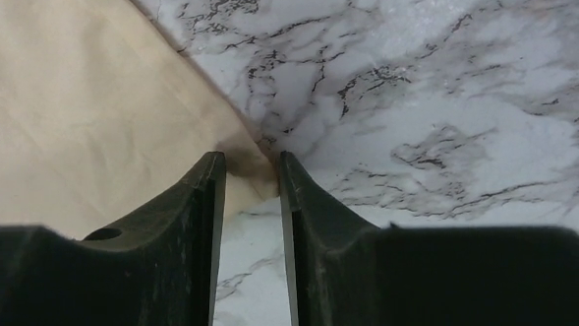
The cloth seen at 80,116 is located 2.8 inches from the end effector's fingertips.
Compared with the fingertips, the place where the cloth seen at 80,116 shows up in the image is higher.
